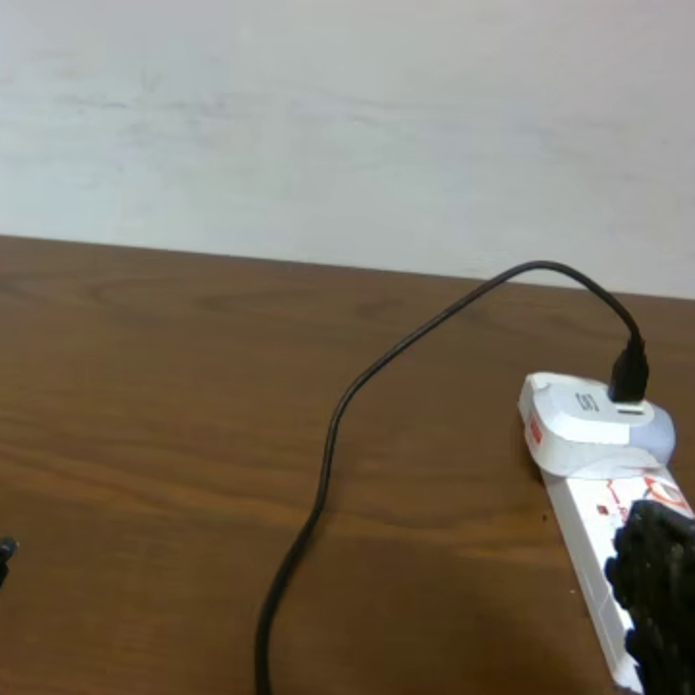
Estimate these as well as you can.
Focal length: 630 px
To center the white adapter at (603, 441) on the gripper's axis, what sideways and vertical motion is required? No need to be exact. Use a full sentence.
The sideways and vertical offset from the gripper's axis to the white adapter at (603, 441) is 0.16 m right and 0.10 m down.
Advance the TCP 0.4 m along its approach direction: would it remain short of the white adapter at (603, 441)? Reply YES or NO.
NO.
